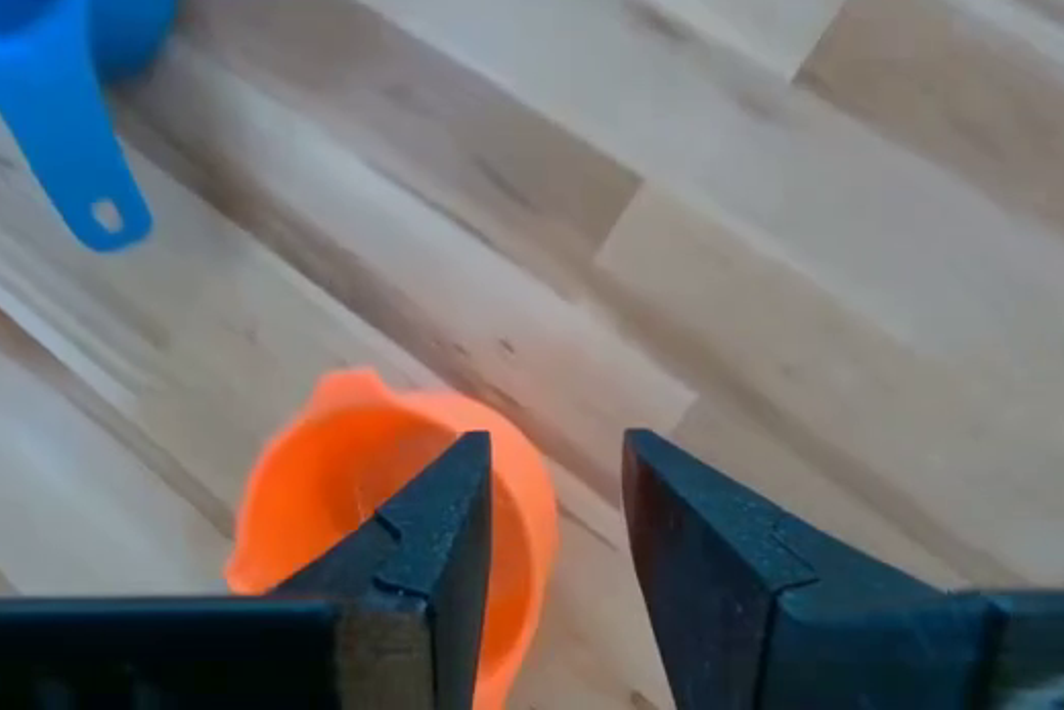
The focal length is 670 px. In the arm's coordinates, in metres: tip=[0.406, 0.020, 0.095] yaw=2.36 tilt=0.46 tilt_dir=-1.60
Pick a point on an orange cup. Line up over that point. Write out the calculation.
Orange cup: pixel (369, 432)
Where the gripper would land: (641, 394)
Offset right in the picture ≈ -0.072 m
Offset up in the picture ≈ -0.010 m
Picture right, in the arm's axes = (cos(yaw), sin(yaw)) = (cos(2.36), sin(2.36)) = (-0.710, 0.704)
Picture up, in the arm's axes = (-sin(yaw), cos(yaw)) = (-0.704, -0.710)
Move = offset right * picture right + offset up * picture up = -0.072 * (-0.710, 0.704) + (-0.010) * (-0.704, -0.710) = (0.058, -0.044) m
Goal = tip + move = (0.406, 0.020) + (0.058, -0.044) = (0.464, -0.024) m
Distance to move = sqrt(0.058^2 + (-0.044)^2) = 0.073 m
Lined up to begin with (within 0.02 m)? 0.073 >= 0.02, so no
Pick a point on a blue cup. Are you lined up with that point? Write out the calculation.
Blue cup: pixel (50, 33)
Where the gripper would land: (641, 394)
Offset right in the picture ≈ -0.169 m
Offset up in the picture ≈ 0.110 m
Picture right, in the arm's axes = (cos(yaw), sin(yaw)) = (cos(2.36), sin(2.36)) = (-0.710, 0.704)
Picture up, in the arm's axes = (-sin(yaw), cos(yaw)) = (-0.704, -0.710)
Move = offset right * picture right + offset up * picture up = -0.169 * (-0.710, 0.704) + 0.110 * (-0.704, -0.710) = (0.043, -0.197) m
Goal = tip + move = (0.406, 0.020) + (0.043, -0.197) = (0.449, -0.177) m
Distance to move = sqrt(0.043^2 + (-0.197)^2) = 0.202 m
Lined up (within 0.02 m)? 0.202 >= 0.02, so no
